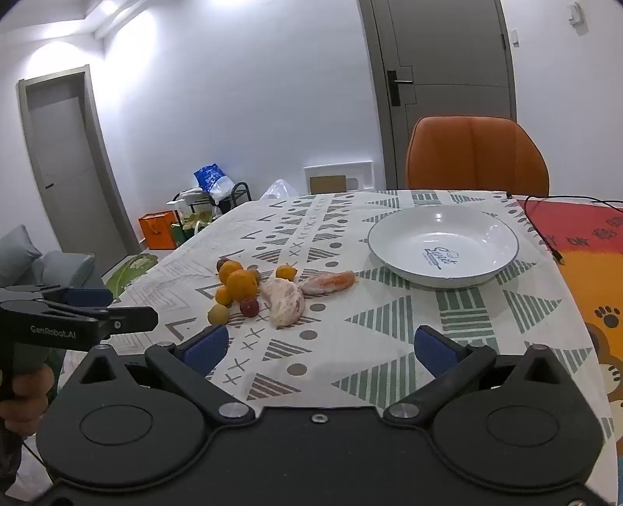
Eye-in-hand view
The surface at (481,106) appears at a camera distance of 4.5 ft.
Of the surface at (314,127) and the surface at (409,52), the more remote from the camera is the surface at (314,127).
Along the camera's viewing axis, the surface at (305,268) is 1.4 ft out.
